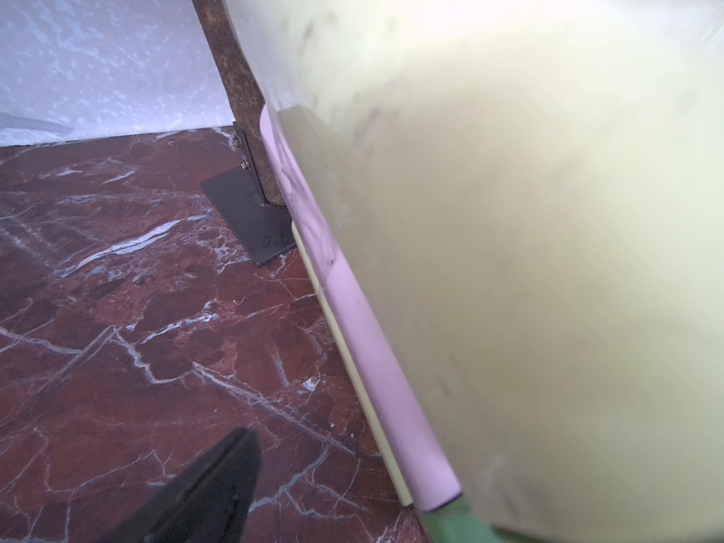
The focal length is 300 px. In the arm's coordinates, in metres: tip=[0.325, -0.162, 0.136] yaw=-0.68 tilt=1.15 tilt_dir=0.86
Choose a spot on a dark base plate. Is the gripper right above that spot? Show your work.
Dark base plate: pixel (257, 221)
Spot straight below the gripper: (389, 488)
Gap right in the picture: about -0.142 m
Gap up in the picture: about 0.213 m
Picture right, in the arm's axes = (cos(yaw), sin(yaw)) = (cos(-0.68), sin(-0.68)) = (0.778, -0.629)
Picture up, in the arm's axes = (-sin(yaw), cos(yaw)) = (0.629, 0.778)
Move = gap right * picture right + gap up * picture up = -0.142 * (0.778, -0.629) + 0.213 * (0.629, 0.778) = (0.024, 0.255) m
New position = tip + move = (0.325, -0.162) + (0.024, 0.255) = (0.349, 0.093) m
Distance to move = sqrt(0.024^2 + 0.255^2) = 0.256 m
Lined up (within 0.02 m)? 0.256 >= 0.02, so no
